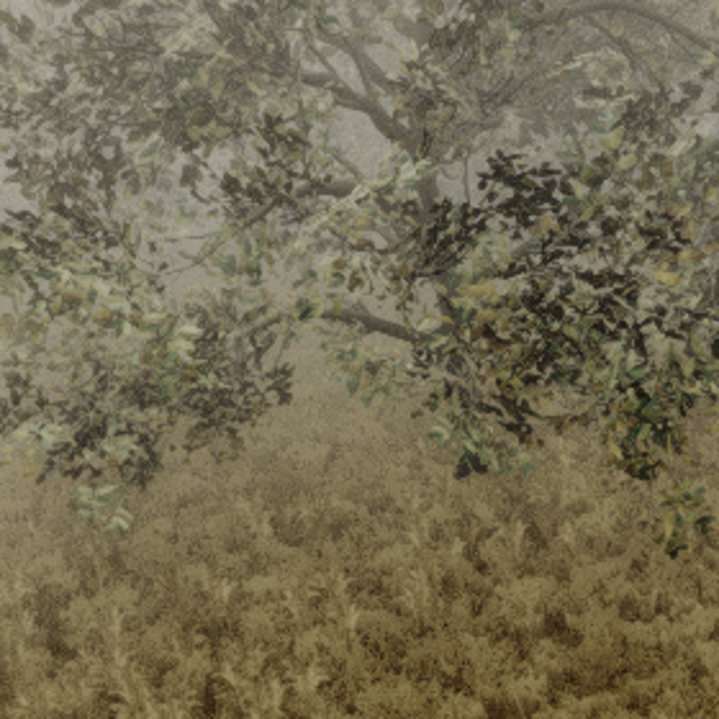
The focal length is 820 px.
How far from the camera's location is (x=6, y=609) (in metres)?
9.51

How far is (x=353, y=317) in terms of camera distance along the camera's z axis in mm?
10596

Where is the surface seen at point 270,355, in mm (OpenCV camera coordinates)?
(-1775, 16, 18751)

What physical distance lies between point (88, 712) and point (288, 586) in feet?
7.14

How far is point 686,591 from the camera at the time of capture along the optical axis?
7.71 m

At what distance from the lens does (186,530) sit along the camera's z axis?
10852mm

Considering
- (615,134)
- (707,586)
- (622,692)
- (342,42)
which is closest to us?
(615,134)

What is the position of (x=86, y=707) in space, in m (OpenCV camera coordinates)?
(-2.31, 3.06, 7.35)

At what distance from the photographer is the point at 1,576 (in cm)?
1005

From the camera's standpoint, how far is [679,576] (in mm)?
8262

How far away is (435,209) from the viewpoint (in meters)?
5.80

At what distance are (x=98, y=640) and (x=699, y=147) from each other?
768 cm

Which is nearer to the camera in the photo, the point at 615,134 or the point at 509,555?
the point at 615,134

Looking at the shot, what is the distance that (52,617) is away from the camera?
9.30m

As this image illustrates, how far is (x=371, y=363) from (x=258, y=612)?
9.32 feet

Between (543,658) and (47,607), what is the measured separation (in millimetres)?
5414

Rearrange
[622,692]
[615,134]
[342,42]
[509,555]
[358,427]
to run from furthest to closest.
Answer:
[358,427], [342,42], [509,555], [622,692], [615,134]

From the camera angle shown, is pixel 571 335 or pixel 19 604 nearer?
pixel 571 335

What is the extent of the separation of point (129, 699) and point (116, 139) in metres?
5.51

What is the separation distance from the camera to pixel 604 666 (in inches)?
267

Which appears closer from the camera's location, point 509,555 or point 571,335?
point 571,335

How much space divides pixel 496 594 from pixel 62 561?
5214mm

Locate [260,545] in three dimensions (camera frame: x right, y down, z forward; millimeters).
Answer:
(-1071, 2204, 9677)
